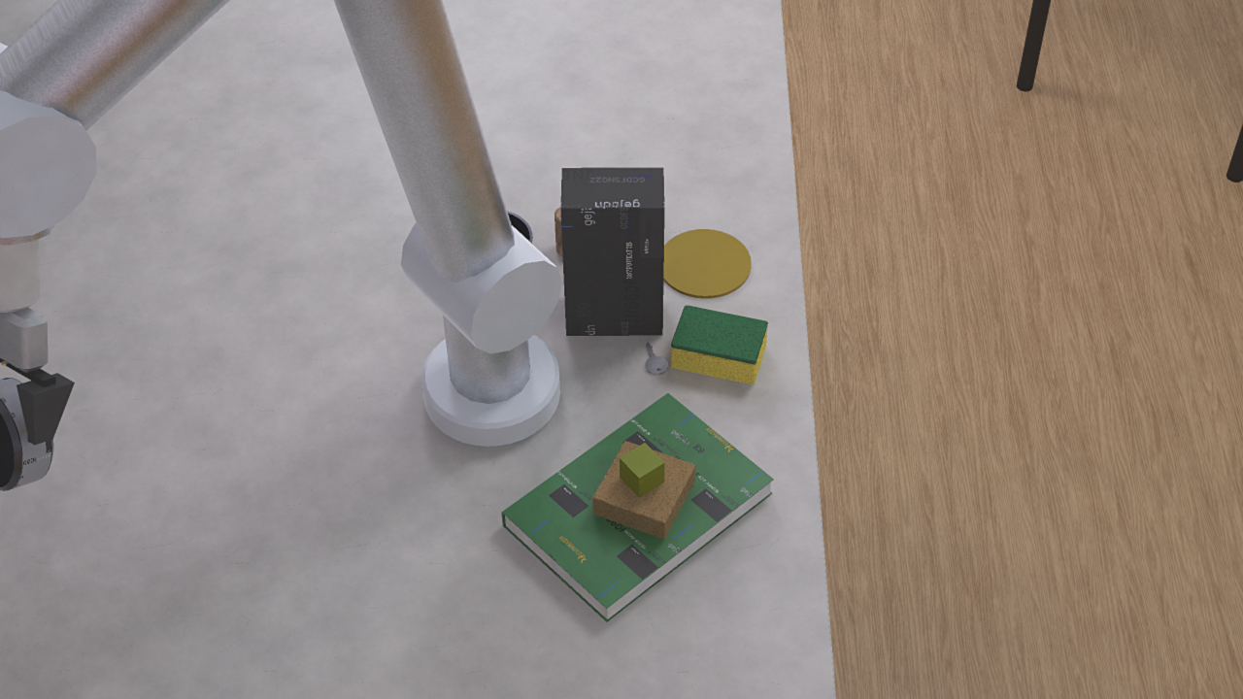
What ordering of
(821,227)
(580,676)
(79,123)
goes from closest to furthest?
1. (79,123)
2. (580,676)
3. (821,227)

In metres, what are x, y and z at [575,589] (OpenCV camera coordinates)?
(-0.042, 0.221, 1.720)

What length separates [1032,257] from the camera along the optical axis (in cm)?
289.9

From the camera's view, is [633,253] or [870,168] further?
[870,168]

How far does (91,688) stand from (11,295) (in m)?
0.429

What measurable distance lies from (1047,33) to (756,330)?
1.596m

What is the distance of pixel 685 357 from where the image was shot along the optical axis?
187.9 cm

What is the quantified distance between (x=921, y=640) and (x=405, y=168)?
1169 mm

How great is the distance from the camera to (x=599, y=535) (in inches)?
68.25

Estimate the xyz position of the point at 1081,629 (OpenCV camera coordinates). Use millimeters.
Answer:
(603, 367, 2451)

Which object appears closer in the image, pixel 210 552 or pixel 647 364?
pixel 210 552

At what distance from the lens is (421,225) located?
164.2cm

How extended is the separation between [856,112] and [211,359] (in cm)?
151.7

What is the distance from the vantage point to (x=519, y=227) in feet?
6.588

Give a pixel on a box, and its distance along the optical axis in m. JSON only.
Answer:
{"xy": [613, 250], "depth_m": 1.834}

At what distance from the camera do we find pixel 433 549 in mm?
1753

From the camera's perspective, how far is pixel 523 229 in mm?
2003

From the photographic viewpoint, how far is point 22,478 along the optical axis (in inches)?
56.94
